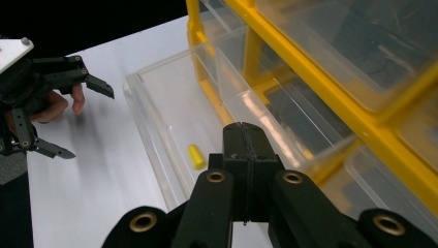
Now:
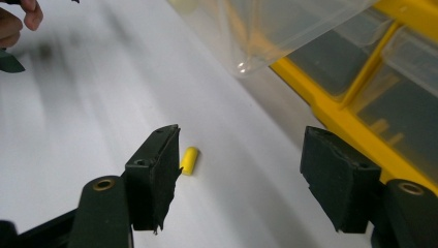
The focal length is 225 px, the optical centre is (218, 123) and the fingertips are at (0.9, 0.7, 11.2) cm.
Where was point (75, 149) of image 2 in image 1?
[103, 210]
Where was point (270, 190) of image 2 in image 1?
out of view
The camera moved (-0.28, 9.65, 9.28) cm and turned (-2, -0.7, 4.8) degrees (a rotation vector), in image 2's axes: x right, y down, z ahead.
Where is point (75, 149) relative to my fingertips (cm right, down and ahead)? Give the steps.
Same point in image 1: (103, 210)
Lens distortion: small
Corrected for the turn = (103, 210) rotated by (2, 0.7, -4.8) degrees = (115, 210)
Parallax in y = 210 - 149 = 61 px
Pixels from centre = 210 - 123 = 87 px
Depth = (focal length · move down - pixels from centre · move ahead) / parallax = (225 · 9.65 - 87 · 9.28) / 61 = (2171.25 - 807.36) / 61 = 1363.89 / 61 = 22.4 cm
Right of the camera = (x - centre x) · depth / focal length = (75 - 218) · 22.4 / 225 = -14.2 cm
Down from the camera = (y - centre y) · depth / focal length = (149 - 123) · 22.4 / 225 = 2.6 cm
From the fingertips = (right, down, depth) - fingertips = (-14.2, 2.6, 22.4) - (0.9, 0.7, 11.2) = (-15.1, 1.9, 11.2) cm
Between the fingers? no
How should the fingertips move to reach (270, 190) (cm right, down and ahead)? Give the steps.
Same point in image 1: out of view, so can't triangulate
Depth ≈ 18.4 cm
Right of the camera = (x - centre x) · depth / focal length = (270 - 218) · 18.4 / 225 = 4.3 cm
Down from the camera = (y - centre y) · depth / focal length = (190 - 123) · 18.4 / 225 = 5.5 cm
From the fingertips = (right, down, depth) - fingertips = (4.3, 5.5, 18.4) - (0.9, 0.7, 11.2) = (3.4, 4.8, 7.2) cm
Between the fingers? no
